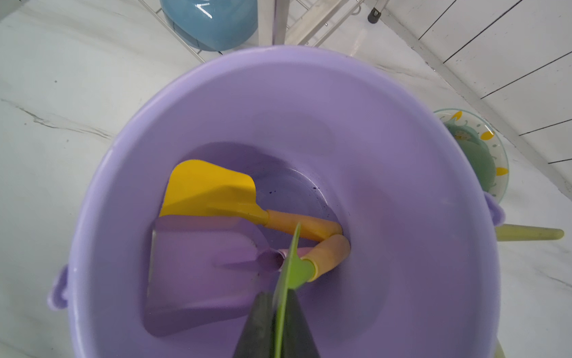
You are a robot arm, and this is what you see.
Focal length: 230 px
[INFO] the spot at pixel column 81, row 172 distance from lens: 267mm.
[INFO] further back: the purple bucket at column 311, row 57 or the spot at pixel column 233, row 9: The spot at pixel column 233, row 9.
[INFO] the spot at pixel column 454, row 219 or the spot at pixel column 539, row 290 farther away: The spot at pixel column 539, row 290.
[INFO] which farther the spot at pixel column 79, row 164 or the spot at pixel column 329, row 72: The spot at pixel column 79, row 164.
